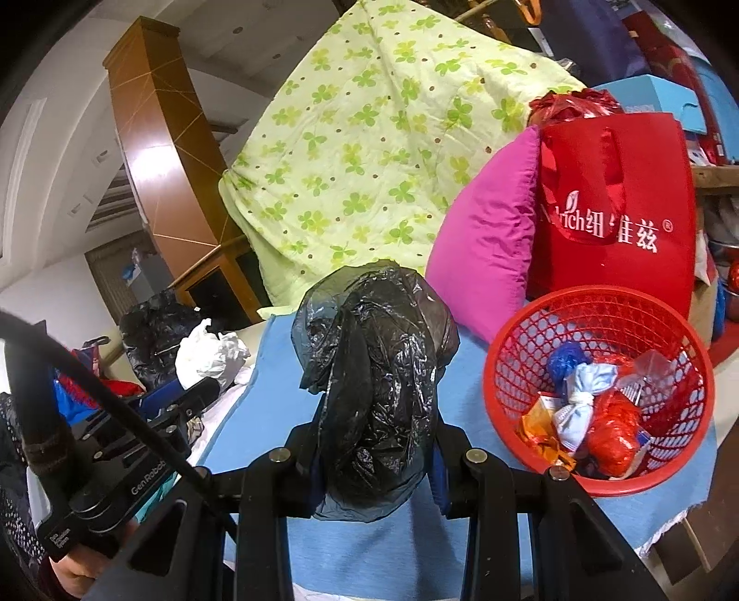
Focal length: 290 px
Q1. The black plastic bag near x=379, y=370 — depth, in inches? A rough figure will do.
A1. 3 inches

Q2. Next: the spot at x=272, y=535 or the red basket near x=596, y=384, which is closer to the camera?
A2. the spot at x=272, y=535

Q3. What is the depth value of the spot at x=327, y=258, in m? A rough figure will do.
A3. 1.05 meters

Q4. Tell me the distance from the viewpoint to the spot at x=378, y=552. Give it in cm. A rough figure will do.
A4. 24 centimeters

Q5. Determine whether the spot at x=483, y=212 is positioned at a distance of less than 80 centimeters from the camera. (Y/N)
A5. Y

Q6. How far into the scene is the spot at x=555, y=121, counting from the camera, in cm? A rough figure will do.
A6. 31 centimeters

